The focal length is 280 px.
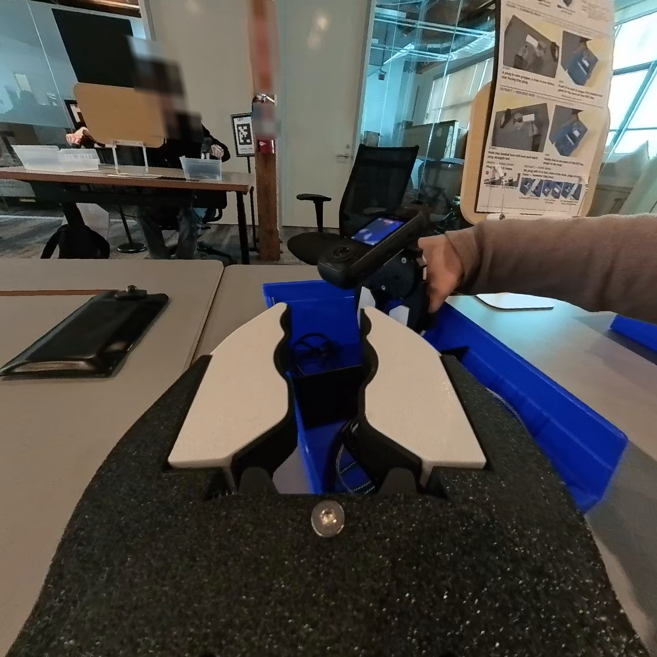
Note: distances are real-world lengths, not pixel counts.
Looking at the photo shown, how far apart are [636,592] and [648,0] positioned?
5813 mm

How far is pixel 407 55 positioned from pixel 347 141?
1077 mm

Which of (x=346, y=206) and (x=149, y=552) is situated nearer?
(x=149, y=552)

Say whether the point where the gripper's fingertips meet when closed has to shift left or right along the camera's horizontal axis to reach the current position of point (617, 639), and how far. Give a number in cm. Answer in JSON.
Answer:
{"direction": "right", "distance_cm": 4.2}

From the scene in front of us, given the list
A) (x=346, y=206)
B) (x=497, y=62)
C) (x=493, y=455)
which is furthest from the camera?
(x=346, y=206)

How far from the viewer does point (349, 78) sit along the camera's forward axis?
3112mm

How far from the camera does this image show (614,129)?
347.4 cm

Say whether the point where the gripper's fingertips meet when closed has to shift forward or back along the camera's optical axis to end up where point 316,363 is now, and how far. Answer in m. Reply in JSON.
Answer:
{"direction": "forward", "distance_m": 0.234}

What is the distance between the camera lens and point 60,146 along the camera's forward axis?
301.6 cm

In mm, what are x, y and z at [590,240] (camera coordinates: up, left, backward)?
(82, -242, -255)

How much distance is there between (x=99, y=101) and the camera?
4.303 feet

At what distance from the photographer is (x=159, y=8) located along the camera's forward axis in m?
2.585

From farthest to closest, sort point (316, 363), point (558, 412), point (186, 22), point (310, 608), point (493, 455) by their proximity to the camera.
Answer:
point (186, 22) → point (316, 363) → point (558, 412) → point (493, 455) → point (310, 608)

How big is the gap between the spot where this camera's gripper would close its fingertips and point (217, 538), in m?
0.108

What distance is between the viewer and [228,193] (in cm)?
350.1

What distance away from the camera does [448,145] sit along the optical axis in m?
3.520

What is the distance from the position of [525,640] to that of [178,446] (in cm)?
6.8

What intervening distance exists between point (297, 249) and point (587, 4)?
1291mm

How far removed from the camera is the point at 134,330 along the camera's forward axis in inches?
14.87

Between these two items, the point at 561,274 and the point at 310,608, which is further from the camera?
the point at 561,274

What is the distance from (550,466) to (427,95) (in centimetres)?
460.8

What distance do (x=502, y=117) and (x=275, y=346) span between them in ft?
2.102

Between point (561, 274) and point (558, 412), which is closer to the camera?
point (558, 412)

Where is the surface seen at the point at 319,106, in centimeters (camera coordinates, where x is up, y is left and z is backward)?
(256.8, 10.1, -319.0)

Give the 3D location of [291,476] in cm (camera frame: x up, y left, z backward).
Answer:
(-13.1, 3.3, -24.4)

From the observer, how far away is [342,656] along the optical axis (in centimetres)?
3.5

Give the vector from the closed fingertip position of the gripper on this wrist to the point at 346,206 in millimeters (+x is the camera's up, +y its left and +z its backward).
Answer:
(807, -121, -1708)
